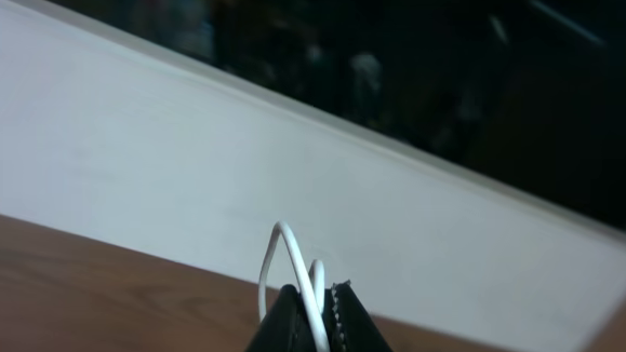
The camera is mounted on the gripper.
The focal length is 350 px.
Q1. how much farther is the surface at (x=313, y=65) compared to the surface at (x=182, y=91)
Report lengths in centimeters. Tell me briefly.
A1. by 16.9 cm

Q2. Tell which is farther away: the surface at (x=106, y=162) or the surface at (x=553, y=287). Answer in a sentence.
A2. The surface at (x=553, y=287) is the more distant one.

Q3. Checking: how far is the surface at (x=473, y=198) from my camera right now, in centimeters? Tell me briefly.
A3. 71.3 cm or so.

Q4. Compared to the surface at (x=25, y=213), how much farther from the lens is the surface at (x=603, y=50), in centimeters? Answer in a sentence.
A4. It's 12.2 cm deeper.

